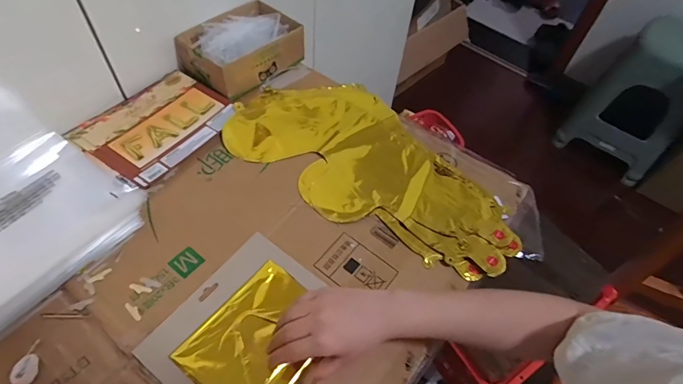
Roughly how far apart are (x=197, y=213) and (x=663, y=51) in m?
2.13

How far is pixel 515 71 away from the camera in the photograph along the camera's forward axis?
7.613 ft

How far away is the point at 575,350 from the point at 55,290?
0.56 m

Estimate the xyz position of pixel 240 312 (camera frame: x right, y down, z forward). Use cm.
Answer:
(-11.7, 13.9, 45.9)

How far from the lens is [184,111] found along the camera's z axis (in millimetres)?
646

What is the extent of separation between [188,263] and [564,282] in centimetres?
72.5

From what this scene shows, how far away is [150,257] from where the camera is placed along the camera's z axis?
0.50m

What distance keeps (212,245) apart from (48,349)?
0.658 ft

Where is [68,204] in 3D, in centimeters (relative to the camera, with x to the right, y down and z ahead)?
(-35.8, 1.6, 52.2)

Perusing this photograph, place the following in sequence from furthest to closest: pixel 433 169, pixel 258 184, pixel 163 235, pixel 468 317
pixel 433 169, pixel 258 184, pixel 163 235, pixel 468 317

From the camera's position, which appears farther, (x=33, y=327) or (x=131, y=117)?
(x=131, y=117)

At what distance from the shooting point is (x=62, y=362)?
1.392 ft

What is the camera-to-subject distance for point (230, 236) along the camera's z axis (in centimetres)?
52.4

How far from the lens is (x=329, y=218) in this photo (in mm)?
552

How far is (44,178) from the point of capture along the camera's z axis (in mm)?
535

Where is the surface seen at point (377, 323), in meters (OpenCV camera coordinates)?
(0.037, 0.135, 0.408)

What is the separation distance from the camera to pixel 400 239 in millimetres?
547

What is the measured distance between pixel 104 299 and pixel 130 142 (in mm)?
246

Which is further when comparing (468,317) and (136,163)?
(136,163)

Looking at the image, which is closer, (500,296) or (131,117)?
(500,296)

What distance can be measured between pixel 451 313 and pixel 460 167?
11.06 inches

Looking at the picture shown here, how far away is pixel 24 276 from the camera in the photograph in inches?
18.16

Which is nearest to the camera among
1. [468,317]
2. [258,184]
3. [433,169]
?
[468,317]
